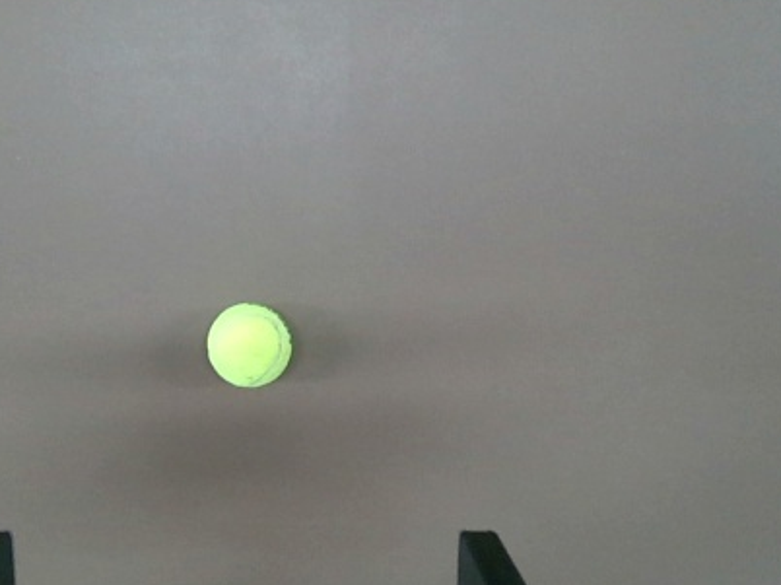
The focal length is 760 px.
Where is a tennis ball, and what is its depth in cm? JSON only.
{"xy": [247, 339], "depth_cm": 57.9}
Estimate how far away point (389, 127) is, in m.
0.609
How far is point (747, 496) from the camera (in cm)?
65.0
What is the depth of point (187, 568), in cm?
65.3
